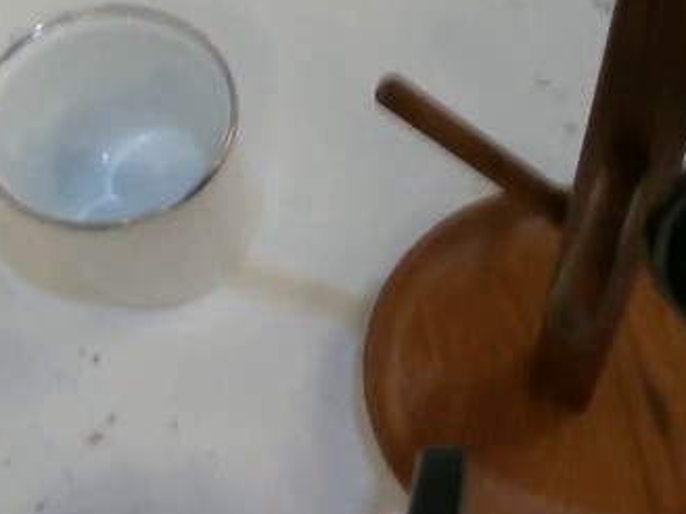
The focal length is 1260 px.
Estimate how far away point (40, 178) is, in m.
0.475
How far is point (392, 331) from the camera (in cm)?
46.3
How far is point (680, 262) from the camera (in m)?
0.262
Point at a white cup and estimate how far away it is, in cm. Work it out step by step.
Pixel: (105, 115)
Edge pixels: (91, 10), (125, 302)
Size in pixels = sqrt((125 - 91)**2 + (302 - 10)**2) = 294 px
Real size ~ 10.7 cm
Depth = focal length * real size / size in pixels = 1260 * 10.7 / 294 = 45.9 cm
